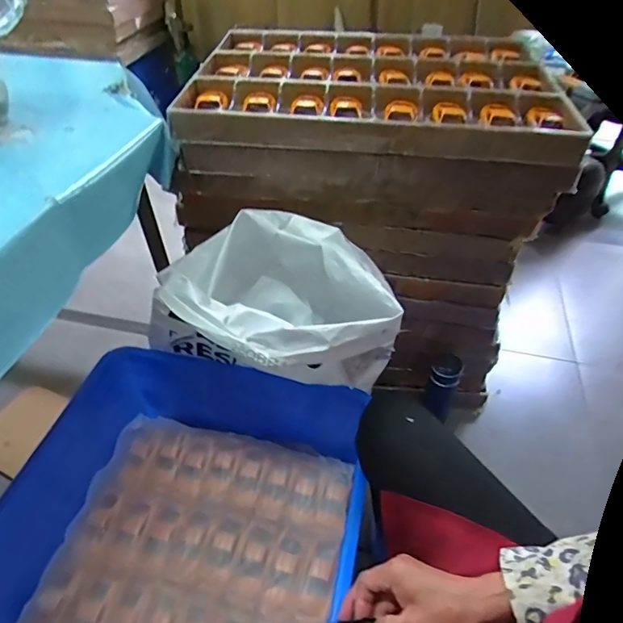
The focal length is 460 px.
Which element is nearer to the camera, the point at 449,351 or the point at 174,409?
the point at 174,409

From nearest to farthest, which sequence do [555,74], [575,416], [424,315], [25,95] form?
[25,95], [424,315], [575,416], [555,74]

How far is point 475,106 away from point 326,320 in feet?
1.539

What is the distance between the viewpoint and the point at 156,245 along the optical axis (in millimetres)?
965

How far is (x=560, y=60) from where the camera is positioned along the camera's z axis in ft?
5.040

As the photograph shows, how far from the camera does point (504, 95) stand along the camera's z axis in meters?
0.806

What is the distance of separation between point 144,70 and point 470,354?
2.118 metres

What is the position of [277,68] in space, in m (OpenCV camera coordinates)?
(-0.067, -0.475, 0.890)

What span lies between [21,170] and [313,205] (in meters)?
0.451

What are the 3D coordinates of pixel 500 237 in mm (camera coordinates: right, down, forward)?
(342, -134, 823)

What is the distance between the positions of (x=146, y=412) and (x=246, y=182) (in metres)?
0.513

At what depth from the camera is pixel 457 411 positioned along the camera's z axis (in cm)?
114.3

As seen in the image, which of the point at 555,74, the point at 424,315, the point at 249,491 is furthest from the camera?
the point at 555,74

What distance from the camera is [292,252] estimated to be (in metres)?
0.769

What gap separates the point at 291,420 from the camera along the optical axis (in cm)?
83.9

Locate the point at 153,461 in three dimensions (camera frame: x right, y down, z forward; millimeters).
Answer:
(-311, 295, 898)

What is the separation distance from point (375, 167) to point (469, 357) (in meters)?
0.513

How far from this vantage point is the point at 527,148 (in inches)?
27.15

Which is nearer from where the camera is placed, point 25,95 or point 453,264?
point 25,95

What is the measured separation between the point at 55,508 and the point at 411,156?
0.836m

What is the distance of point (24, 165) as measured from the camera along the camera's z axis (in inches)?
21.97

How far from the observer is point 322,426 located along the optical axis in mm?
826

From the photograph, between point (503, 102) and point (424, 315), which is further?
point (424, 315)
